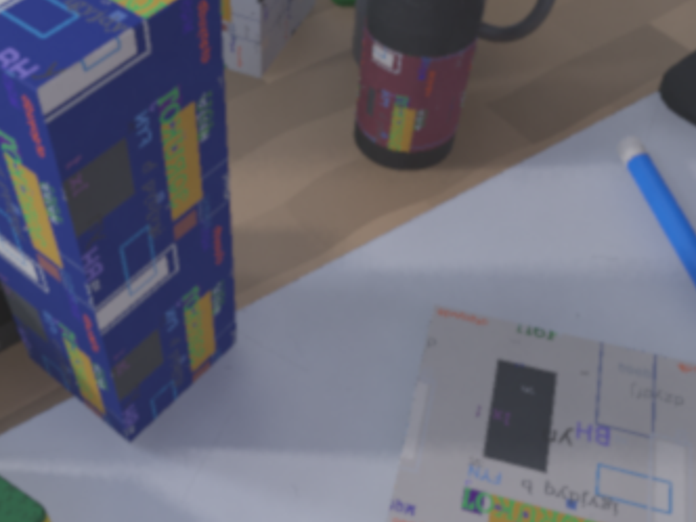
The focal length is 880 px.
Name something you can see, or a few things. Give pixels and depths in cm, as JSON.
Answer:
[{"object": "marker", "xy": [686, 242], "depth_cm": 46.1}]

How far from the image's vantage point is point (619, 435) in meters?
0.391

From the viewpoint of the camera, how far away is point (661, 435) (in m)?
0.392

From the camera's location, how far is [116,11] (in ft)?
0.813

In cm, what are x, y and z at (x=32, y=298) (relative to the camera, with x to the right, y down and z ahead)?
(-12.6, 1.5, 34.0)

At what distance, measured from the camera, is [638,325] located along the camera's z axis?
441mm

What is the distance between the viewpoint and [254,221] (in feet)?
1.527

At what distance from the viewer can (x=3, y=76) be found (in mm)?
232

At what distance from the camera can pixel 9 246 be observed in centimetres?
31.8

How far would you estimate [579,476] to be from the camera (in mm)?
377
